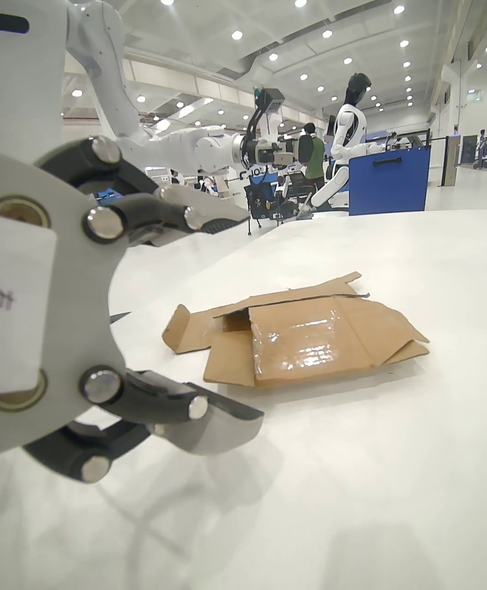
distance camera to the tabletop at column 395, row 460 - 4 in
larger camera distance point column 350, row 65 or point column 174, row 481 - Point column 350, row 65
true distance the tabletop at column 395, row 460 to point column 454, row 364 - 4 in
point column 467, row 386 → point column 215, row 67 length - 294 in
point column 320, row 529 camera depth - 4 in
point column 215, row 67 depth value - 191 in
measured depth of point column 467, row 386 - 5 in
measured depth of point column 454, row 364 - 6 in
